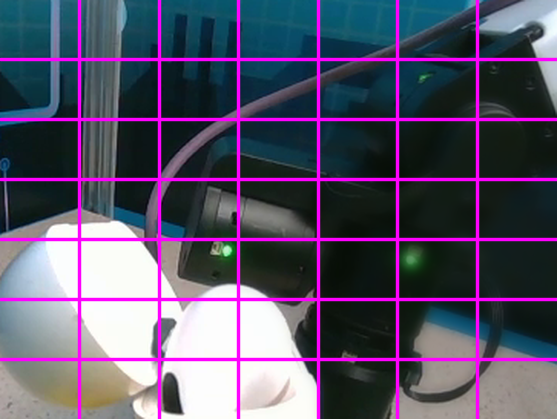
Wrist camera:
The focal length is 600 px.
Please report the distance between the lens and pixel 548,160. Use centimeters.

26.3 centimetres

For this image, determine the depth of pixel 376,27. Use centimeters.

72.9 centimetres

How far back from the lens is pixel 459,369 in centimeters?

61.9 centimetres

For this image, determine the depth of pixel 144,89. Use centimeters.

88.7 centimetres

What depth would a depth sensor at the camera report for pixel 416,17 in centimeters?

70.8 centimetres

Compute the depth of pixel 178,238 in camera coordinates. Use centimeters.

87.4 centimetres

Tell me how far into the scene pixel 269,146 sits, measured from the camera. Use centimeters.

28.5 centimetres

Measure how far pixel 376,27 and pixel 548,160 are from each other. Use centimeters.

50.4 centimetres

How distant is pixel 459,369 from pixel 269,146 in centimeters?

43.0 centimetres

